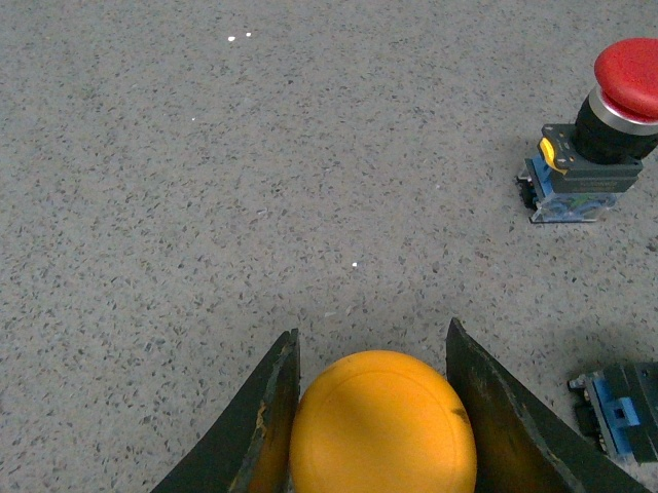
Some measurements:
> Is the yellow button at (382, 423) less than 0.1 m out from the lens?
(A) No
(B) Yes
B
> Is the point at (358, 461) less than 0.04 m out from the lens?
(A) Yes
(B) No
B
> Is the point at (656, 183) less than 0.4 m out from the lens?
(A) Yes
(B) No
A
> Is the point at (63, 459) less than 0.07 m out from the lens?
(A) Yes
(B) No
B
> Is the point at (230, 122) less than 0.11 m out from the lens?
(A) Yes
(B) No
B
> Is the point at (51, 151) less than 0.5 m out from the lens?
(A) No
(B) Yes
B
> Find the real distance, not the image one, between the yellow button at (382, 423) and the point at (358, 461).
0.008 m
